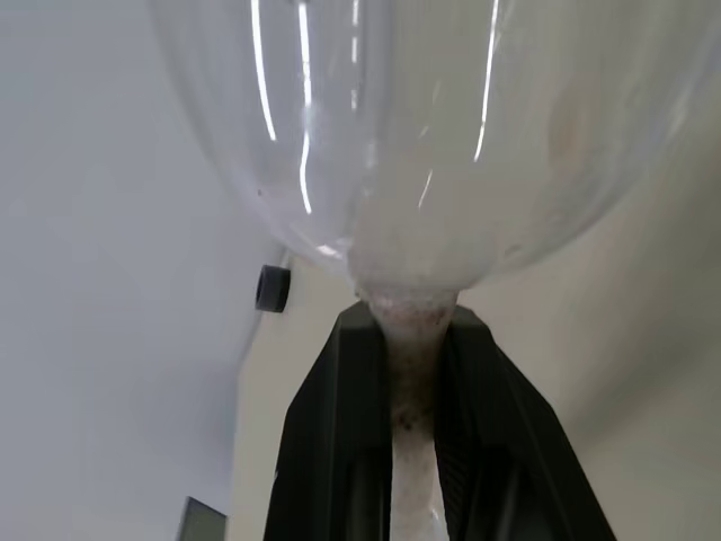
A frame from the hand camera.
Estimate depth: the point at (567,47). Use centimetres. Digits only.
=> 9.9
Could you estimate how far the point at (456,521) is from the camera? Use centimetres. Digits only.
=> 6.9
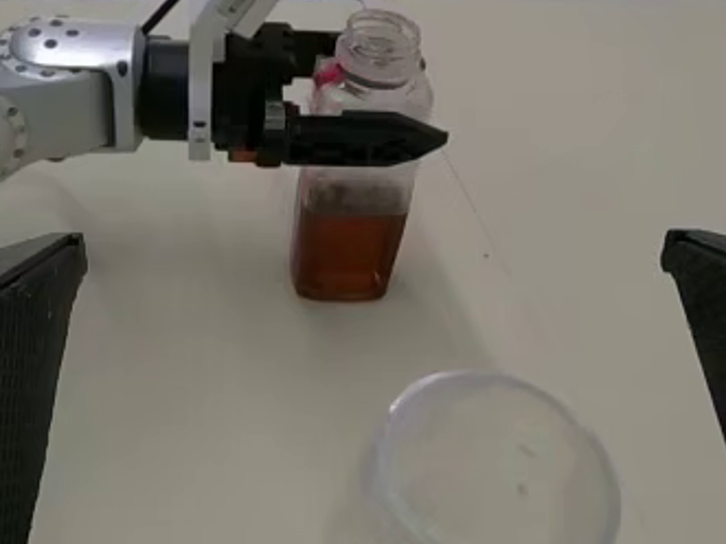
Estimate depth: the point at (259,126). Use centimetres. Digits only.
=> 38.2
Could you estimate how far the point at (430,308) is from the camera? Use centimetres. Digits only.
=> 48.0
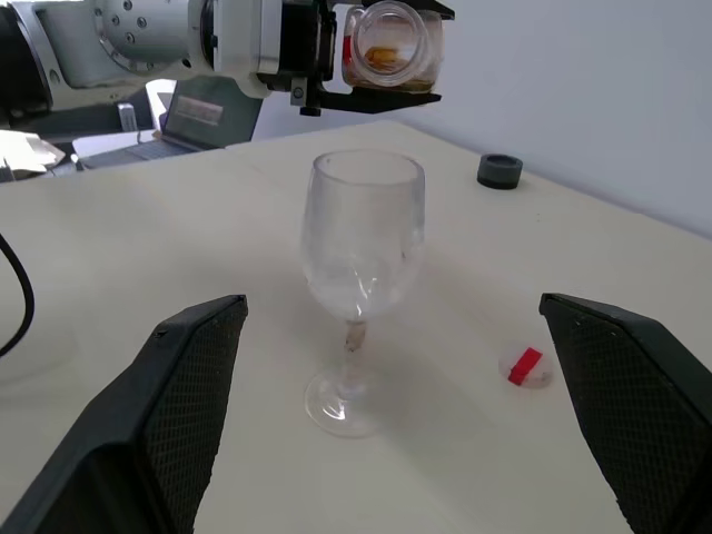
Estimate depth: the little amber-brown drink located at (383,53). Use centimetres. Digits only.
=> 24.0
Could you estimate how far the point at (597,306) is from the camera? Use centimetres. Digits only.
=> 8.7
